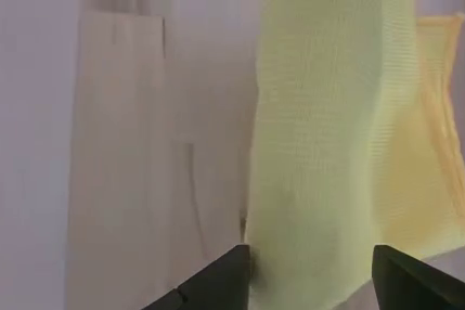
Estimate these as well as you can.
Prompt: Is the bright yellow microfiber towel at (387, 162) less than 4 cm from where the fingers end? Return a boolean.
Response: false

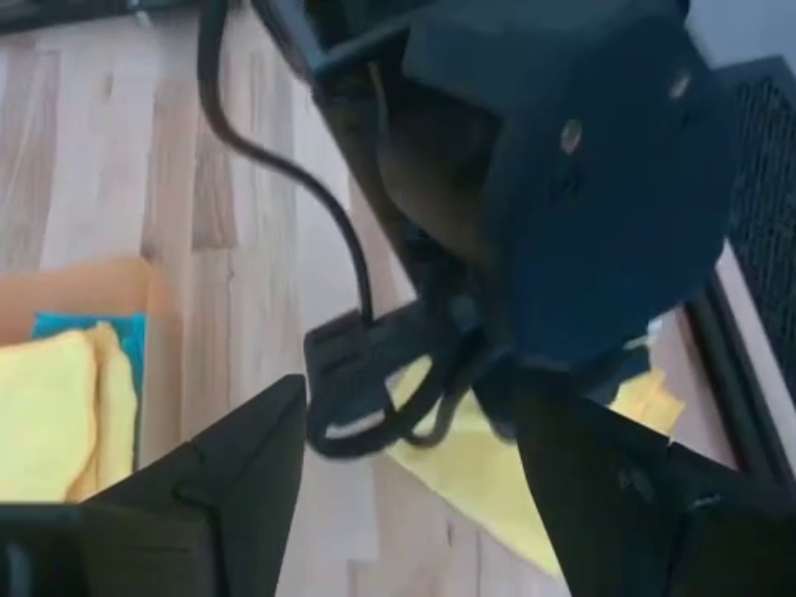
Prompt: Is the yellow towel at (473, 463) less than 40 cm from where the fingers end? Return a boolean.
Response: true

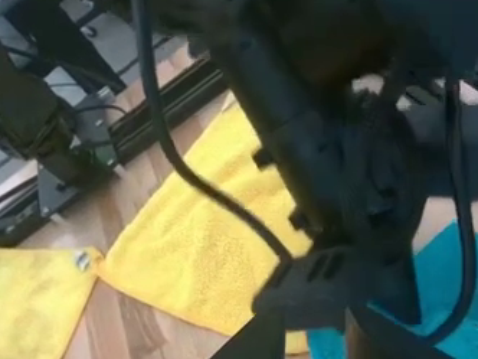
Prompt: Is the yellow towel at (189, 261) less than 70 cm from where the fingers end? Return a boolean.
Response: true

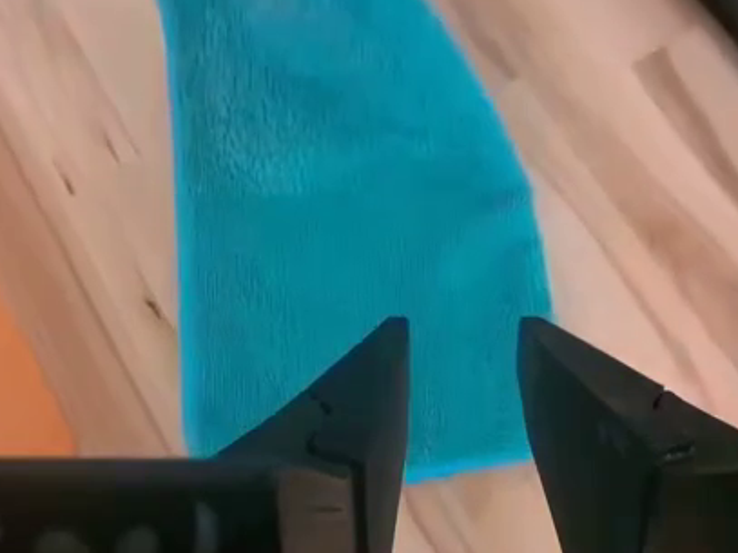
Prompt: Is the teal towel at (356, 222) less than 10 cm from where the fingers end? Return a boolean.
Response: false

